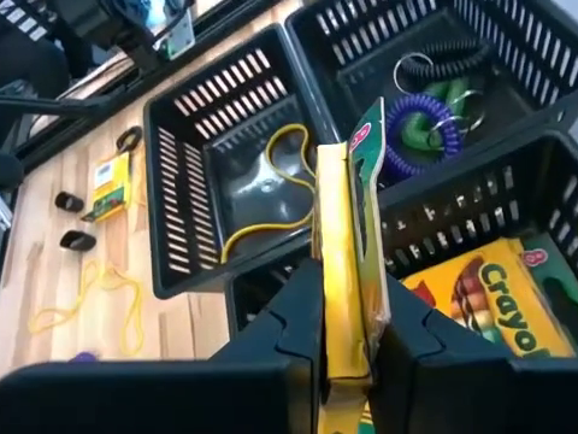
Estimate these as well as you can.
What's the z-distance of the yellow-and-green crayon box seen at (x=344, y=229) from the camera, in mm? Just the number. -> 92
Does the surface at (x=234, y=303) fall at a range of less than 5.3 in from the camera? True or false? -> False
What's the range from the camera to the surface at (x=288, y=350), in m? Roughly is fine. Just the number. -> 0.06
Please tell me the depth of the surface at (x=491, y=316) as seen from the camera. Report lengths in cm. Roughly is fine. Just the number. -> 16
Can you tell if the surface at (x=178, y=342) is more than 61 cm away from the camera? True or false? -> False
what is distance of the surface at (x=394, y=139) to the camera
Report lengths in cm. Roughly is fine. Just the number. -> 23
